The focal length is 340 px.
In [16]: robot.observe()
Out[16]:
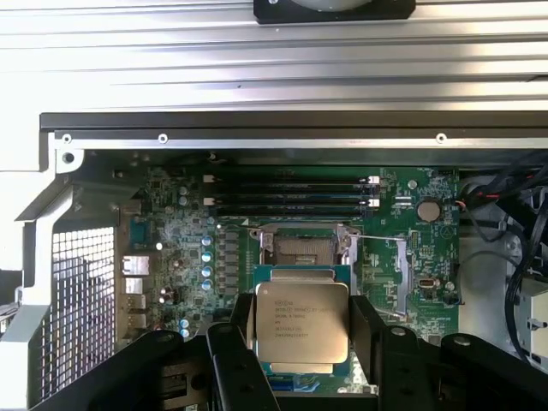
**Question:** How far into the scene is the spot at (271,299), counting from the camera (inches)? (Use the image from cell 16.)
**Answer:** About 5.4 inches

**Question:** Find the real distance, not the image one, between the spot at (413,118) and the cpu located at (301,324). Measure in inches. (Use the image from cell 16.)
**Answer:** About 4.3 inches

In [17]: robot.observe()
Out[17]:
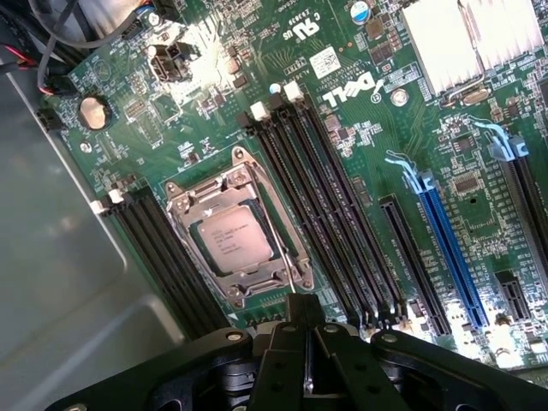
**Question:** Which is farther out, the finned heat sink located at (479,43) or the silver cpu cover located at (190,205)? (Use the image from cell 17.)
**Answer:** The silver cpu cover

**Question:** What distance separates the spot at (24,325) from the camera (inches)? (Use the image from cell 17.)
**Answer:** About 7.1 inches

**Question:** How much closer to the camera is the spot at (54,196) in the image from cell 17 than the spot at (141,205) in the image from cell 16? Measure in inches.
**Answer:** 4.0 inches

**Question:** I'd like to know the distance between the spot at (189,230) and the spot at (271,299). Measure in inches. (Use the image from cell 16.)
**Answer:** About 7.9 inches

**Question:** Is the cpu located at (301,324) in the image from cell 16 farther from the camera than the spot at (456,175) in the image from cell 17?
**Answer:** No

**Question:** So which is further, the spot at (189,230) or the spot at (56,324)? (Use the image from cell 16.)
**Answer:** The spot at (189,230)

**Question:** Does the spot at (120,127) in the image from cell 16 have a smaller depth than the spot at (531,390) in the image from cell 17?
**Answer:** No

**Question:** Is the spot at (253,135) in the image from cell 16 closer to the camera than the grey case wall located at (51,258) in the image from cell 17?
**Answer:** Yes

